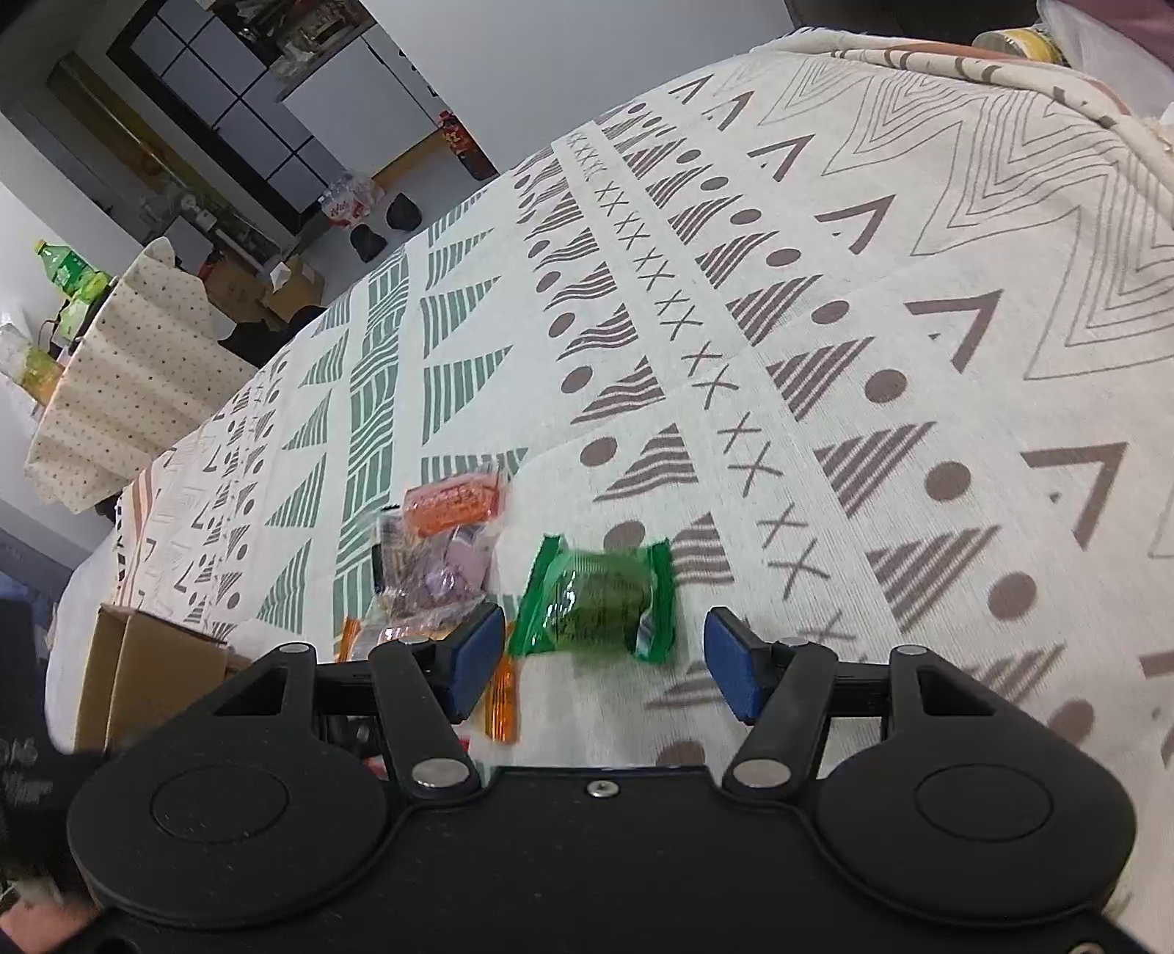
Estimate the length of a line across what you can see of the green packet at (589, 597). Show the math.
Real size ≈ 5.2 cm
Edges: (524, 594), (673, 602)
Apparent size = sqrt((673 - 524)^2 + (602 - 594)^2) = 149 px
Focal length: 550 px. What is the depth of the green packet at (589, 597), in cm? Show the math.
Depth = focal length * real size / apparent size = 550 * 5.2 / 149 = 19.2 cm
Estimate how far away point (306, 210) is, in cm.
265.9
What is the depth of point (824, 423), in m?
0.195
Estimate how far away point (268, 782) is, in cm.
4.7
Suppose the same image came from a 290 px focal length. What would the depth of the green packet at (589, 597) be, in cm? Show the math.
Depth = focal length * real size / apparent size = 290 * 5.2 / 149 = 10.1 cm
